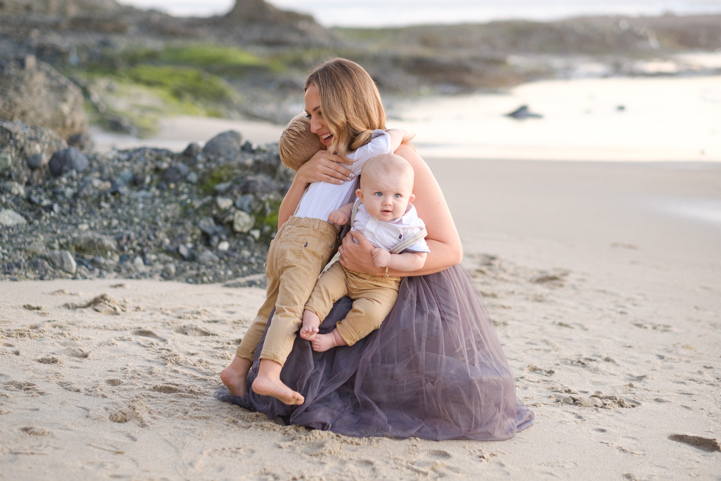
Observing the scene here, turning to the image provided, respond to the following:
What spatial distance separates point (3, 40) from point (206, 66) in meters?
7.32

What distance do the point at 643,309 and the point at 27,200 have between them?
5.32 meters

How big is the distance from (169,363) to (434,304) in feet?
4.93

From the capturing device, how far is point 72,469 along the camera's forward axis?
83.3 inches

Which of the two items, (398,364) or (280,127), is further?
(280,127)

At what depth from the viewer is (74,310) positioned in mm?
3850

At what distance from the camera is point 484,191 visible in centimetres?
868

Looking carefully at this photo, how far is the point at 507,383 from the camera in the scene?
111 inches

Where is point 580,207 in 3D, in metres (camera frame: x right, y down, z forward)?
(2.92, -0.44, 8.03)

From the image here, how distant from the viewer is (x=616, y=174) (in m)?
9.56

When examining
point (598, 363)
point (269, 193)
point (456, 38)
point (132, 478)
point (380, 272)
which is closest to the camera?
point (132, 478)

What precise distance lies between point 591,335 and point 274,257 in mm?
2585

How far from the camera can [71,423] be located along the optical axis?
245 centimetres

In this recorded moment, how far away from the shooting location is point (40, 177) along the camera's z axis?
18.4 feet

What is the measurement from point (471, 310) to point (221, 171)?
3.71m

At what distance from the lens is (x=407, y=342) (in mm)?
2746

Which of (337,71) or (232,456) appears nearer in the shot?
(232,456)

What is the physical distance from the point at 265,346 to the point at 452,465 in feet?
3.03

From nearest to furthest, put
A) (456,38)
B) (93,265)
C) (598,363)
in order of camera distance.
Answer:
(598,363) → (93,265) → (456,38)

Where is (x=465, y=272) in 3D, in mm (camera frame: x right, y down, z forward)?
(544, 168, 3127)

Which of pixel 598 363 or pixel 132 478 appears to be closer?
pixel 132 478

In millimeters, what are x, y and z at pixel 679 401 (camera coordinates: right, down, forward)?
(1716, 866, 3242)

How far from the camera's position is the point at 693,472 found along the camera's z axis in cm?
252
